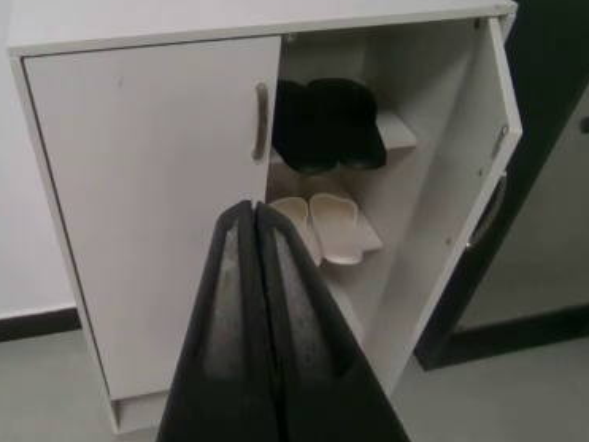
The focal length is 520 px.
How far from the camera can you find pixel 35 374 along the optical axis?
1.144 m

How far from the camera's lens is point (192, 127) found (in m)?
0.618

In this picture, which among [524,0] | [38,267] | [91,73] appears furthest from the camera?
[38,267]

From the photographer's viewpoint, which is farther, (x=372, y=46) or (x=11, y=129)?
(x=372, y=46)

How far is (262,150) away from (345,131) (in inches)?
8.44

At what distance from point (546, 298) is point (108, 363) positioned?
957mm

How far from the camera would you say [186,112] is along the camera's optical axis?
1.967ft

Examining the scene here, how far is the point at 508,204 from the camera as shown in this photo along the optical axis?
0.981 m

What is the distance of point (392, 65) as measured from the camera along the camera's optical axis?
93.2 cm

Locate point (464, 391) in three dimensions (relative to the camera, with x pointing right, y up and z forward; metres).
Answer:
(0.398, -0.411, 1.303)

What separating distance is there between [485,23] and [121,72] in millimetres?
455

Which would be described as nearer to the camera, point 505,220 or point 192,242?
point 192,242

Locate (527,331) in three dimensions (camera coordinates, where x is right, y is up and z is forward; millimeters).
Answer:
(549, -267, 1333)

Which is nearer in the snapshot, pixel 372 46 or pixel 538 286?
pixel 372 46

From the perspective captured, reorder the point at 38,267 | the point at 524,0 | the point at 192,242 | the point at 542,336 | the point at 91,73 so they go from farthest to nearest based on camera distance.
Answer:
the point at 542,336 > the point at 38,267 > the point at 524,0 > the point at 192,242 > the point at 91,73

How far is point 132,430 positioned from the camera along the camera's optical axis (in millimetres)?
1080

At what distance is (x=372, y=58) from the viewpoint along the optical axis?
39.51 inches

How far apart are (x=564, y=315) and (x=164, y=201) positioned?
106.8cm

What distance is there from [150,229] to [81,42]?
0.917ft

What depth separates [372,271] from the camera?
43.13 inches

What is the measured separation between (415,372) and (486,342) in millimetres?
180

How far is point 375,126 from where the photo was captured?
0.872m

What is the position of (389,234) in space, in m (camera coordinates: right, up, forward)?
(0.171, -0.026, 1.011)
